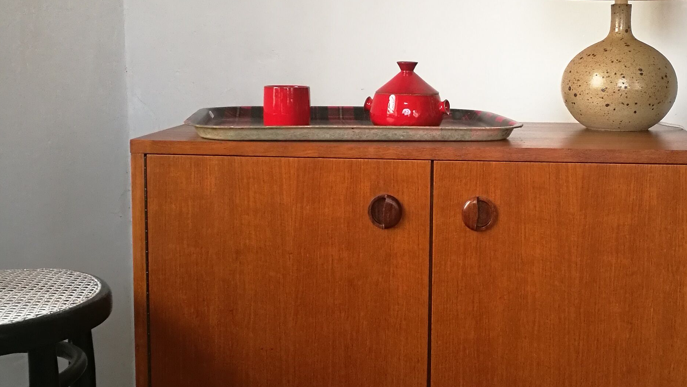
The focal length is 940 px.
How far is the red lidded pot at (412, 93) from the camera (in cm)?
155.7
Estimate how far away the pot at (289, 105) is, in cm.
151.2
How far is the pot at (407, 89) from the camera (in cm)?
155.7
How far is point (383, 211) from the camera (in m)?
1.346
